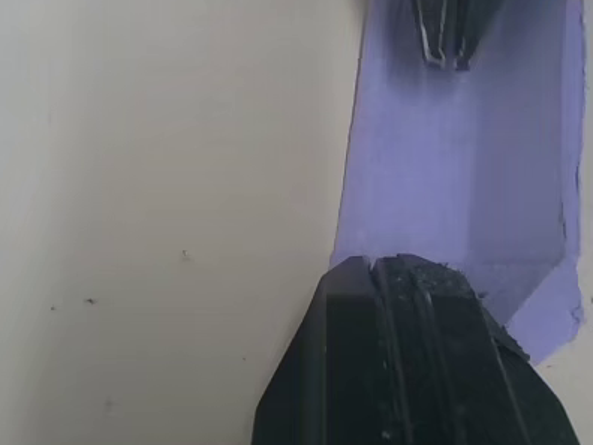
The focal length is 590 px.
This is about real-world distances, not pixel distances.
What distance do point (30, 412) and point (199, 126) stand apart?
5.7 centimetres

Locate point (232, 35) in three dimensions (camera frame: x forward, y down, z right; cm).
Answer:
(12.3, -3.9, -1.3)

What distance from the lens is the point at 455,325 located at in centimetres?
6.7

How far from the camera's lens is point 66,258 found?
0.105 m

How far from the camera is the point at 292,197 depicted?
0.361ft

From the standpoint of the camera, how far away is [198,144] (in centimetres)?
11.4

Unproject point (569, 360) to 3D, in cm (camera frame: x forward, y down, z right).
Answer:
(9.7, 2.4, 4.7)

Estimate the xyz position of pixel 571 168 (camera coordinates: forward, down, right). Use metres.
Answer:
(0.108, -0.010, 0.052)

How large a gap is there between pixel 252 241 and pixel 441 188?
35mm

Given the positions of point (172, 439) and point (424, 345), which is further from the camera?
point (172, 439)

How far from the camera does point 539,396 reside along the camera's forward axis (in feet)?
0.208

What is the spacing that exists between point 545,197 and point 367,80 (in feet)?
0.134

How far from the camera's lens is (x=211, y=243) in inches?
4.20

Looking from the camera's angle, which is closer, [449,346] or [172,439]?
[449,346]

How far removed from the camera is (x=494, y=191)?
10.3 centimetres

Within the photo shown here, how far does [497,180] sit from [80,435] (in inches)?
3.21

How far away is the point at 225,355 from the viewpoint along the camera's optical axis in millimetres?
99

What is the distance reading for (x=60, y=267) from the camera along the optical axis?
104mm

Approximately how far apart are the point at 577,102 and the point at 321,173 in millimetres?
53

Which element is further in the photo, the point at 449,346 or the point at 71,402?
the point at 71,402

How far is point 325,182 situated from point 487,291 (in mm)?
35
